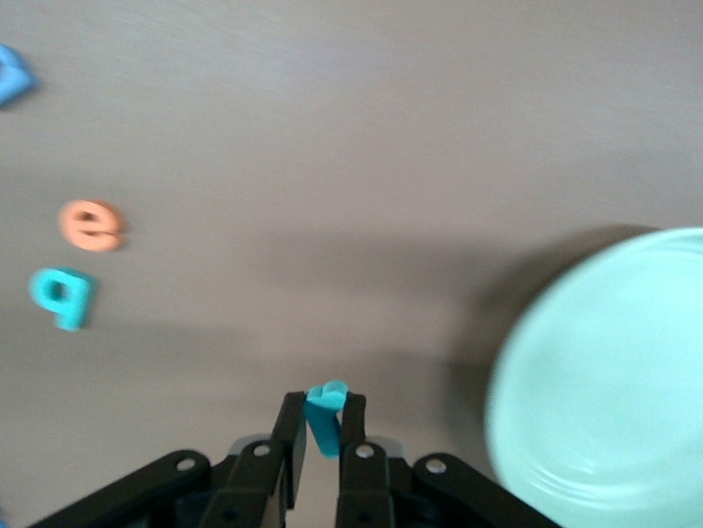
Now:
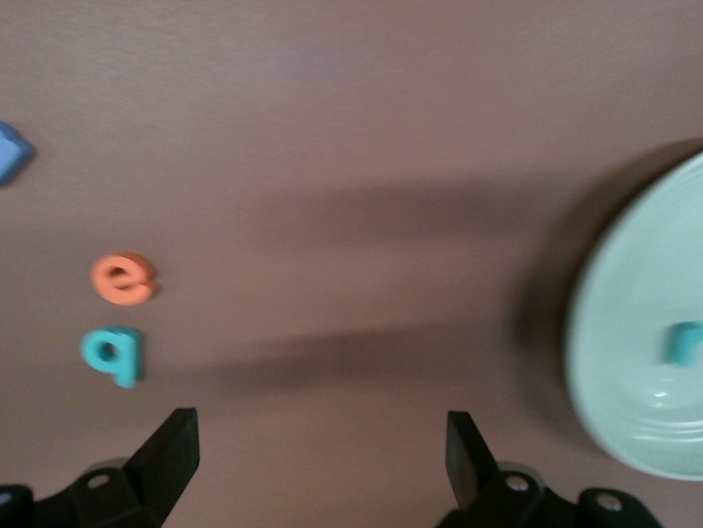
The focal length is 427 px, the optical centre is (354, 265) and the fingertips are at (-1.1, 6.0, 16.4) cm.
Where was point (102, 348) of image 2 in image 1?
[53, 287]
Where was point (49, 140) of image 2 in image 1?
[58, 79]
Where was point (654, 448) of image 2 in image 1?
[545, 499]
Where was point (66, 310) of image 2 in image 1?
[27, 242]
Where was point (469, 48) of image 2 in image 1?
[463, 96]
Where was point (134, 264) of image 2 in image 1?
[107, 214]
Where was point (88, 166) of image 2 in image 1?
[88, 113]
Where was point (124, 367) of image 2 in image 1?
[70, 311]
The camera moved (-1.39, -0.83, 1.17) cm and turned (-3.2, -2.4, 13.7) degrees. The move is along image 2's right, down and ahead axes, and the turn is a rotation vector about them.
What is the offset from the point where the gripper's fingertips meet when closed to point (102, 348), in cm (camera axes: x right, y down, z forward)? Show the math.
Same point in image 1: (53, 287)
Lens distortion: small
Corrected for the turn = (53, 287) rotated by (3.2, 2.4, -13.7) degrees = (91, 329)
Disparity in y = 329 - 348 = -19 px
Pixels from centre = 329 - 265 = 64 px
Depth = (focal length * move down - pixels from centre * move ahead) / disparity = (427 * (-0.83) - 64 * 1.17) / (-19) = (-354.41 - 74.88) / (-19) = -429.29 / (-19) = 22.6 cm
Right of the camera ≈ -13.5 cm
Down from the camera ≈ 4.4 cm
Offset = (right, down, depth) - fingertips = (-13.5, 4.4, 22.6) - (-1.1, 6.0, 16.4) = (-12.4, -1.6, 6.2) cm
Between the fingers? no
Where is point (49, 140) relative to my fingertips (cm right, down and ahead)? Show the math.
Same point in image 1: (58, 79)
Lens distortion: small, but there's too little parallax to triangulate reliably
Estimated depth ≈ 19.6 cm
Right of the camera ≈ -14.2 cm
Down from the camera ≈ -5.8 cm
Offset = (right, down, depth) - fingertips = (-14.2, -5.8, 19.6) - (-1.1, 6.0, 16.4) = (-13.1, -11.8, 3.2) cm
Between the fingers? no
